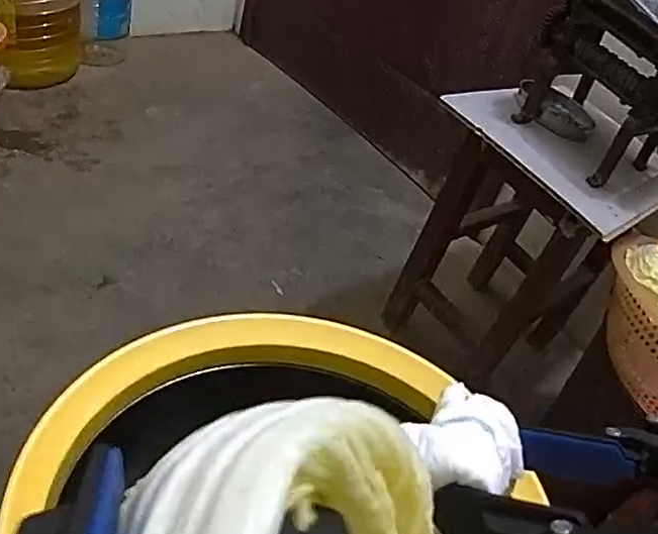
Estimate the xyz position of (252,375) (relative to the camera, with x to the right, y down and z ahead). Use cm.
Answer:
(-4.2, 6.1, 34.3)

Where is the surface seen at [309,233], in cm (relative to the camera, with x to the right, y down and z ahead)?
(-3.8, -6.7, 125.5)

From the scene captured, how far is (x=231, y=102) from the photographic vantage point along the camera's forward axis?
1.594m

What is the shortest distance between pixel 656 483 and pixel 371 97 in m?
1.489

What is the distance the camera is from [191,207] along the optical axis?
1206mm

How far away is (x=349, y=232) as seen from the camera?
50.89 inches

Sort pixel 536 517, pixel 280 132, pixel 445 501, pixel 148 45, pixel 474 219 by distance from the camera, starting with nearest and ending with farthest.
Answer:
pixel 536 517 < pixel 445 501 < pixel 474 219 < pixel 280 132 < pixel 148 45

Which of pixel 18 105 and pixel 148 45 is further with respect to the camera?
pixel 148 45

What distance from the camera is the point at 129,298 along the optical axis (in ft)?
3.215

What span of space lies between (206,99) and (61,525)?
1586mm

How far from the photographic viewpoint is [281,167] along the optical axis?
55.78 inches

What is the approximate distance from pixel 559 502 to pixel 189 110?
1213 millimetres

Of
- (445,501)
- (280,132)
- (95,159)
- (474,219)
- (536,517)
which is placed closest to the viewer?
(536,517)

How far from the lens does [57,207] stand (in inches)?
43.10

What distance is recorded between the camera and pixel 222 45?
1877mm

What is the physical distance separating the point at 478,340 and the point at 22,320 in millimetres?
729

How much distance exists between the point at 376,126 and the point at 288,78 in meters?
0.365

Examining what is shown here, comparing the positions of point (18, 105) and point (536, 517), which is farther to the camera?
point (18, 105)

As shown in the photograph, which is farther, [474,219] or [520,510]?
[474,219]

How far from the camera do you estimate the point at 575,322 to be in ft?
4.064

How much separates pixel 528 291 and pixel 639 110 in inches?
11.86

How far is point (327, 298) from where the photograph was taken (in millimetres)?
1124

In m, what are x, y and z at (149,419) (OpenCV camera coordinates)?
(-0.093, 0.080, 0.309)
